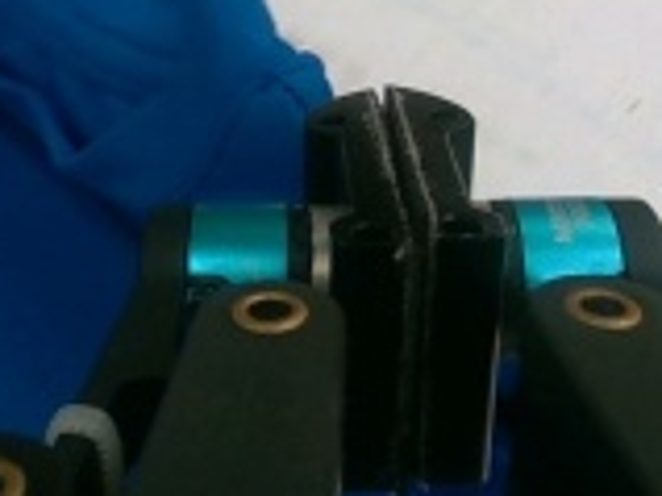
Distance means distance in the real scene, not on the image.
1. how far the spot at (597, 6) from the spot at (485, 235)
8.9 in
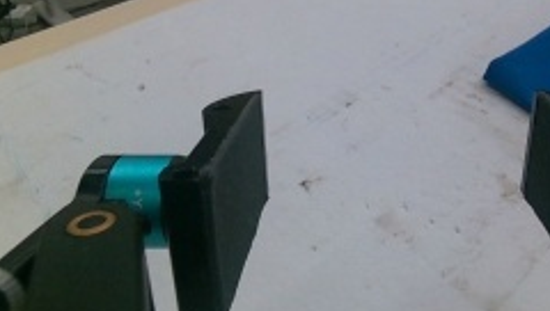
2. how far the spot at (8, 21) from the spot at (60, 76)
64.0 in
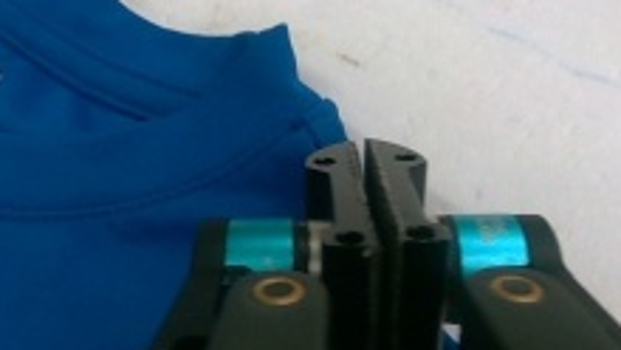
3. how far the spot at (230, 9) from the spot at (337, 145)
2.2 in
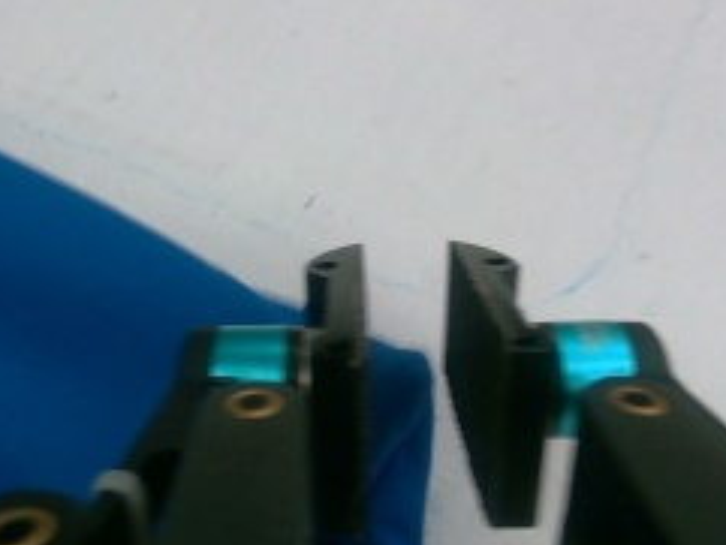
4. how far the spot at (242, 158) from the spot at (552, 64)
3.9 in
